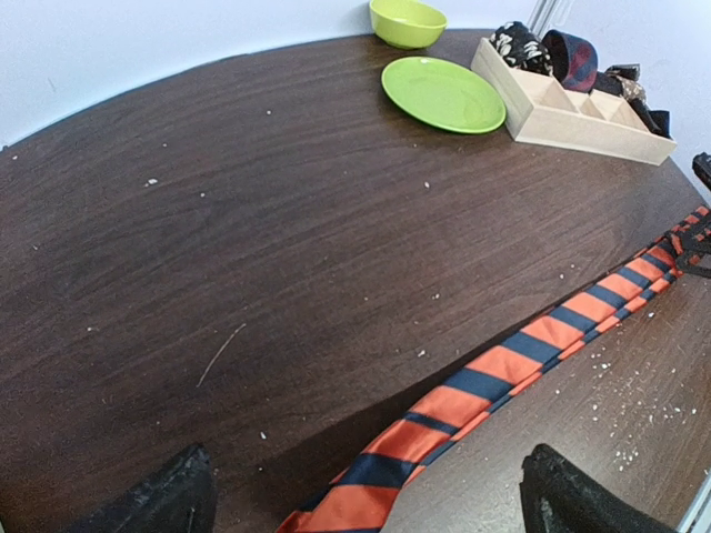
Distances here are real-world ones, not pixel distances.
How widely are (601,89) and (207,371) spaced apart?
23.31 inches

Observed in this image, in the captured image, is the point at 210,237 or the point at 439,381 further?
the point at 210,237

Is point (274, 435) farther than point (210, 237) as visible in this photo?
No

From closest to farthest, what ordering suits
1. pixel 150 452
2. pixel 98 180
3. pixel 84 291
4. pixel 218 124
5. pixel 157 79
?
pixel 150 452 → pixel 84 291 → pixel 98 180 → pixel 218 124 → pixel 157 79

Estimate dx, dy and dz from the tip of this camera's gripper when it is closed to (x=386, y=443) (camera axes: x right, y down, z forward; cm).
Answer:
(1.2, 4.8, 12.0)

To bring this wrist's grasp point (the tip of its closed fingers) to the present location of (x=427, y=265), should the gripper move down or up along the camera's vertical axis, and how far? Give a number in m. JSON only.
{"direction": "up", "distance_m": 0.062}

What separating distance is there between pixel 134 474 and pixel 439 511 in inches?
7.85

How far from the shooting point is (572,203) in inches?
14.32

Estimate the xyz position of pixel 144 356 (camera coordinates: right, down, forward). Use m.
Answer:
(-0.152, 0.055, 0.225)

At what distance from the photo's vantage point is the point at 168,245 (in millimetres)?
267

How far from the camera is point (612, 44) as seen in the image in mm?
536

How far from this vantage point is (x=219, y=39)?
385 millimetres

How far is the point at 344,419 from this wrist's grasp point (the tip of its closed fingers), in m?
0.143

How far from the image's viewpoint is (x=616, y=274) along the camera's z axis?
319 millimetres

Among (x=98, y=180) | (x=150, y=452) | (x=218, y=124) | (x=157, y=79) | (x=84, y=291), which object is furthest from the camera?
(x=157, y=79)

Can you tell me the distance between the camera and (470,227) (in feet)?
1.052

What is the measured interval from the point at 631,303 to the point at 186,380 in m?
0.394

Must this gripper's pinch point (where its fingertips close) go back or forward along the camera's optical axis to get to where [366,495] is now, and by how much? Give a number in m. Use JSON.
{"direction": "forward", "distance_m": 0.098}

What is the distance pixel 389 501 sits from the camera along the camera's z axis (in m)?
0.196

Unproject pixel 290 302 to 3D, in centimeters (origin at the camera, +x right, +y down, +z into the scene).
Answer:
(-5.3, 1.8, 26.2)

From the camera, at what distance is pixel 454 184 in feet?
1.123

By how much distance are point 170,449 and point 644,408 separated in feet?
1.264

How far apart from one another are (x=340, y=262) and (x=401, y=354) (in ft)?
0.273

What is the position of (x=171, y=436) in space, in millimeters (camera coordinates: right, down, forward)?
(-125, 102, 204)

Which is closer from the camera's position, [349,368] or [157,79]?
[349,368]

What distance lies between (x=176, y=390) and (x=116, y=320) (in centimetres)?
7.3

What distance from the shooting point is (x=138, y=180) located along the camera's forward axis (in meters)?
0.291
